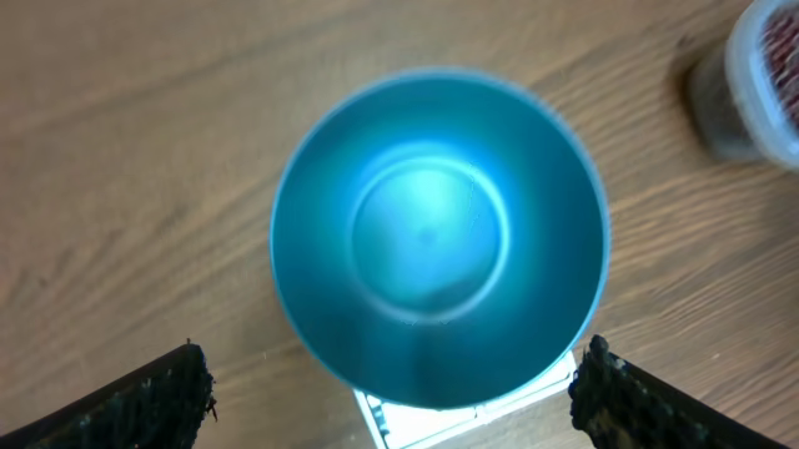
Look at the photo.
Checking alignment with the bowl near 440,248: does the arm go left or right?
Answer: right
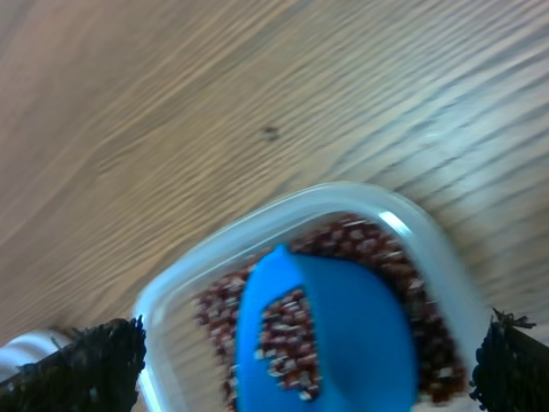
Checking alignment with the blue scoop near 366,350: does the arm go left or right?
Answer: right
